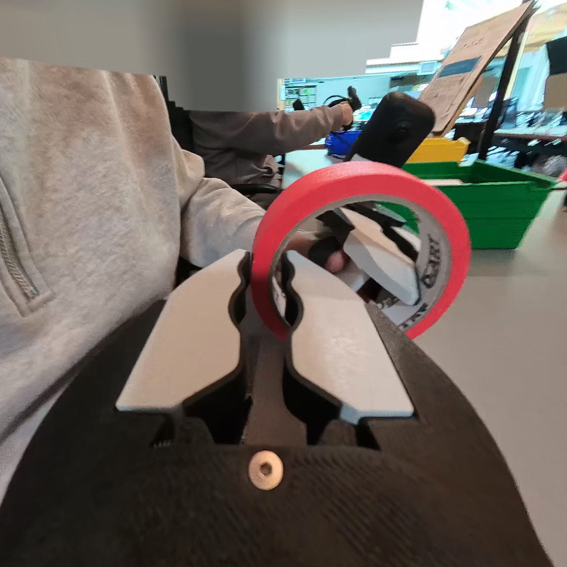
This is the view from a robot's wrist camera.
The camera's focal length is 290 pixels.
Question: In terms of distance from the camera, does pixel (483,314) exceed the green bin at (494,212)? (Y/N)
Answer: N.

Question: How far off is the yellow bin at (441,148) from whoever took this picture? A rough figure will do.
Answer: 33 inches.

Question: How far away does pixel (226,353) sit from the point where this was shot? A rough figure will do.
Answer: 3 inches.

